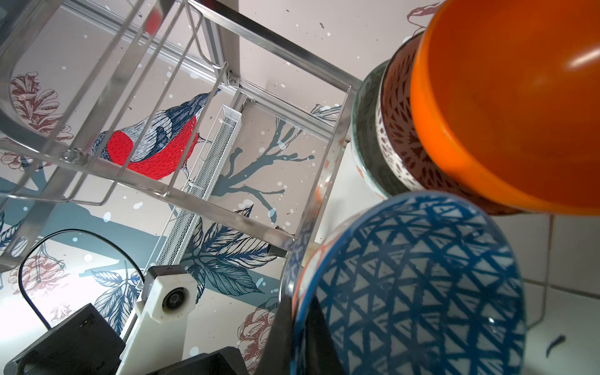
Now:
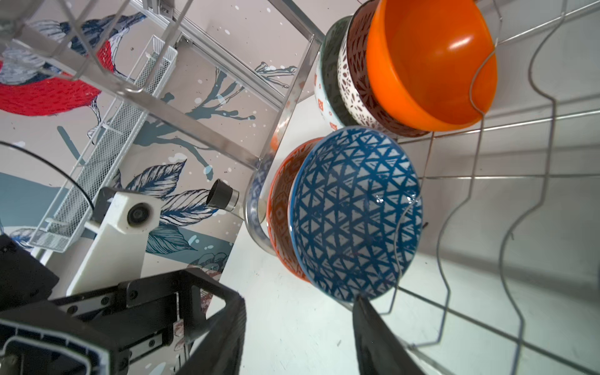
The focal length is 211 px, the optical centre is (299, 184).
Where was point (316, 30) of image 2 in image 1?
[354, 80]
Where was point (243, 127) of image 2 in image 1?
[302, 167]
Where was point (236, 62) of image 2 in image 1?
[293, 109]
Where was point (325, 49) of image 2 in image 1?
[360, 105]
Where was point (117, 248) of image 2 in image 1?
[166, 329]
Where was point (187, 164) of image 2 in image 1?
[253, 209]
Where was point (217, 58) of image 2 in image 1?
[277, 109]
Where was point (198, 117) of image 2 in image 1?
[262, 165]
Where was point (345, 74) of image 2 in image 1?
[383, 139]
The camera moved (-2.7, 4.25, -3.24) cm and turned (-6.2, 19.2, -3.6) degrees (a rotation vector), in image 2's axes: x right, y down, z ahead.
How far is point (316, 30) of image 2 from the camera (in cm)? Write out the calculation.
In image 1: (354, 80)
Lens distortion: small, but non-square pixels can throw off triangulation
Depth by eye ≈ 23.7 cm
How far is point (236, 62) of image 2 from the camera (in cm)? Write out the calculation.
In image 1: (293, 109)
Lens distortion: small, but non-square pixels can throw off triangulation
Depth by eye ≈ 62.1 cm
